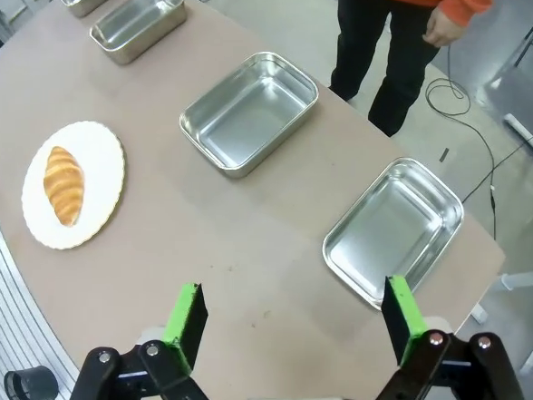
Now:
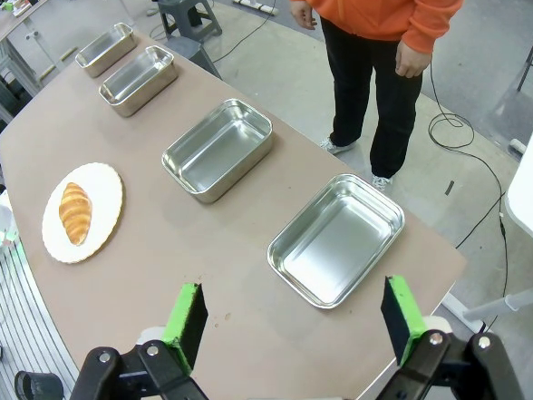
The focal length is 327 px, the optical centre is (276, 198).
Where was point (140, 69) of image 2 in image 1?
[139, 9]
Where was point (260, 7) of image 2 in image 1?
out of view
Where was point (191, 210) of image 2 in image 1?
[215, 186]
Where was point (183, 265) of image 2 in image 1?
[208, 254]
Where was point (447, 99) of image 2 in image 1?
[445, 64]
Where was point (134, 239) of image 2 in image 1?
[142, 220]
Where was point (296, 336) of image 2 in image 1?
[344, 335]
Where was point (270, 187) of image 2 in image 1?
[311, 162]
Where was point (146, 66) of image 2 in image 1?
[145, 6]
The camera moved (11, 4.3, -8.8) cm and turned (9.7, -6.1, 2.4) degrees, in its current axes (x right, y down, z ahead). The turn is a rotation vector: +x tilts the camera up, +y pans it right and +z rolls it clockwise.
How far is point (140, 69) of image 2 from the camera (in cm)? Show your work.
In image 1: (139, 9)
Lens distortion: too large to triangulate
Depth by eye ~ 74.6 cm
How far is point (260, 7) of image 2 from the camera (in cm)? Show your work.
In image 1: out of view, so can't triangulate
Depth by eye ~ 232.4 cm
